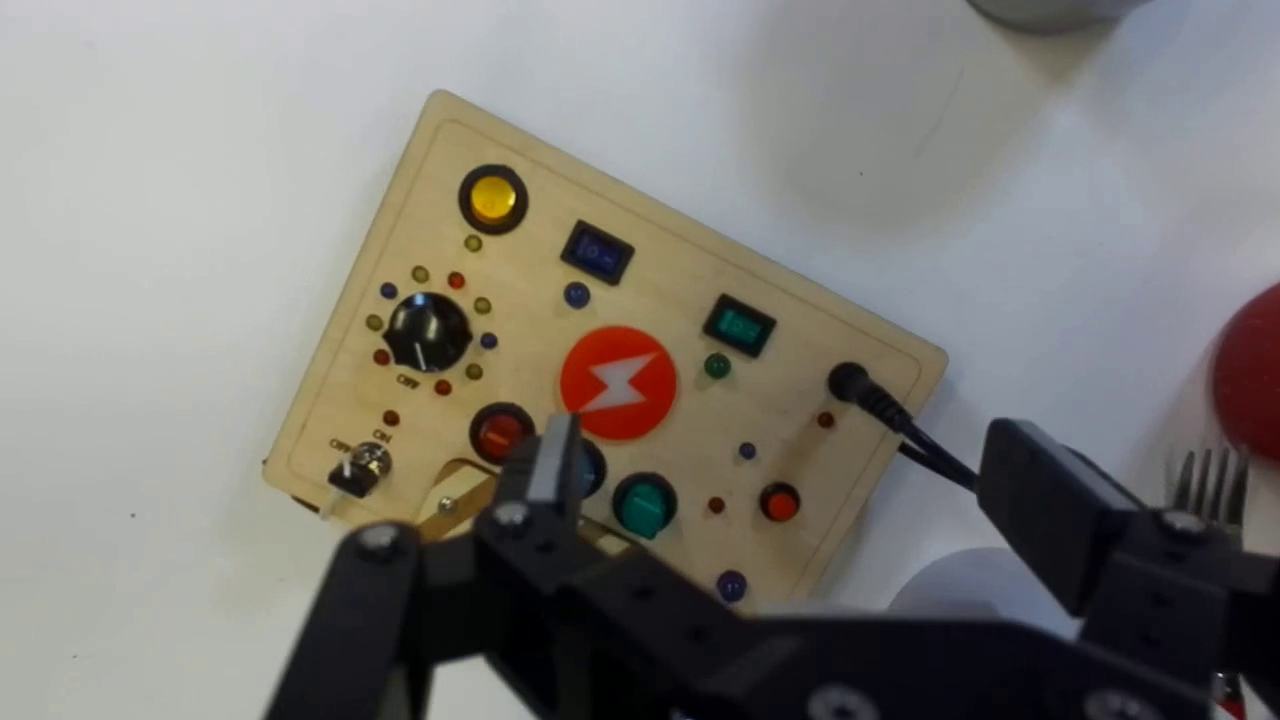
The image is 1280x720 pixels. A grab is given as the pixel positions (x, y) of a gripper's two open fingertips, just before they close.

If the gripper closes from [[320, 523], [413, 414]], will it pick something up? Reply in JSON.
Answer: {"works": true}

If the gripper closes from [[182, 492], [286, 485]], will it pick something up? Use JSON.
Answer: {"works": false, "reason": "misses"}

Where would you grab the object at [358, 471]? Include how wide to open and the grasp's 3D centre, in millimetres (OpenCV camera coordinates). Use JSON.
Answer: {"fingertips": [[341, 501], [390, 437]], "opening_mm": 29, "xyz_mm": [-94, 36, 249]}

